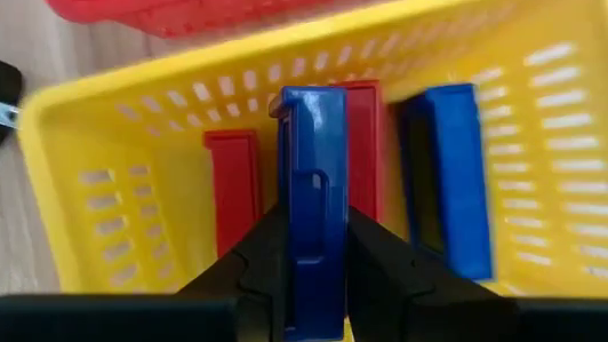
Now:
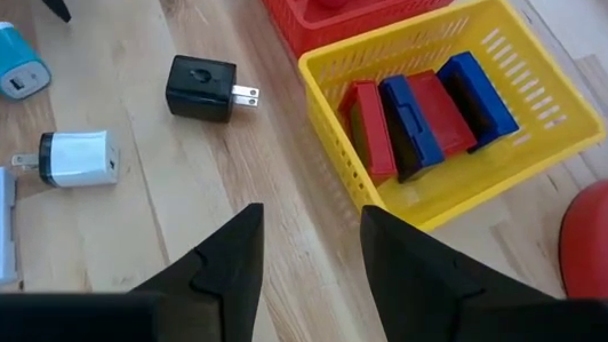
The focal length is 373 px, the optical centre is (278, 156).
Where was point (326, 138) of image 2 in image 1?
[150, 222]
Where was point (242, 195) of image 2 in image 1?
[12, 281]
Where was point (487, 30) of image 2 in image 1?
[545, 40]
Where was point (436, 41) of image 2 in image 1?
[422, 47]
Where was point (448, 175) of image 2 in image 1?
hidden
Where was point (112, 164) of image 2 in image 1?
out of view
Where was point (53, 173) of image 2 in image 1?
out of view
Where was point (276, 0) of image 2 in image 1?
out of view
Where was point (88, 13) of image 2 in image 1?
out of view
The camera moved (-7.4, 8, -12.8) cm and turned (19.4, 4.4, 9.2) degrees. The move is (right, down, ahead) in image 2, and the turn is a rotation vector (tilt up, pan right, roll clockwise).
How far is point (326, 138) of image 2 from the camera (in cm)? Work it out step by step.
In image 1: (150, 222)
Lens distortion: small
Corrected for the turn = (150, 222) rotated by (-19.4, -4.4, -9.2) degrees = (121, 398)
Parallax in y = 398 − 138 = 260 px
Pixels from centre = 398 − 156 = 242 px
Depth = (focal length × move down − pixels from centre × move ahead) ÷ parallax = (373 × 8 − 242 × (-12.8)) ÷ 260 = (2984 − (-3097.6)) ÷ 260 = 6081.6 ÷ 260 = 23.4 cm
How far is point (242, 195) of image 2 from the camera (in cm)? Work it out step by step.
In image 1: (12, 281)
Lens distortion: small
Corrected for the turn = (12, 281) rotated by (-19.4, -4.4, -9.2) degrees = (-63, 525)
Parallax in y = 525 − 195 = 330 px
Pixels from centre = 525 − 156 = 369 px
Depth = (focal length × move down − pixels from centre × move ahead) ÷ parallax = (373 × 8 − 369 × (-12.8)) ÷ 330 = (2984 − (-4723.2)) ÷ 330 = 7707.2 ÷ 330 = 23.4 cm
